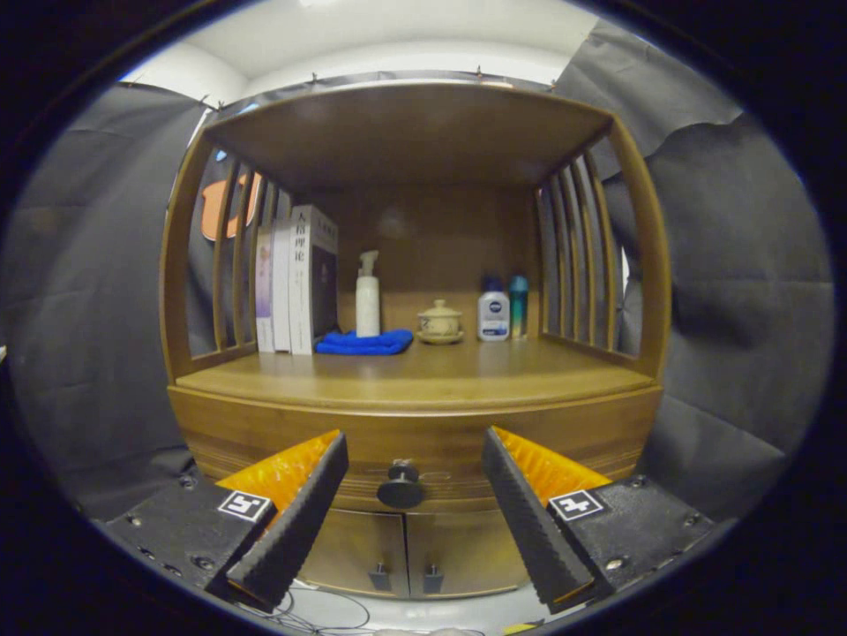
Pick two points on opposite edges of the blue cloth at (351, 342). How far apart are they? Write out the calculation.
Actual size ~ 14.7 cm
Endpoints: (318, 342), (410, 342)
Apparent size = 410 - 318 = 92 px
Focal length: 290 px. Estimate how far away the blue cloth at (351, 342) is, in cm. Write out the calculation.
Distance = focal length * actual size / apparent size = 290 * 14.7 / 92 = 46.3 cm
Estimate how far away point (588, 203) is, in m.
0.330
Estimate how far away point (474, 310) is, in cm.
55.6
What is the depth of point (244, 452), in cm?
22.5
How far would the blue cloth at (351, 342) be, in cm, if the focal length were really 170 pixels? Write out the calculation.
Distance = focal length * actual size / apparent size = 170 * 14.7 / 92 = 27.2 cm
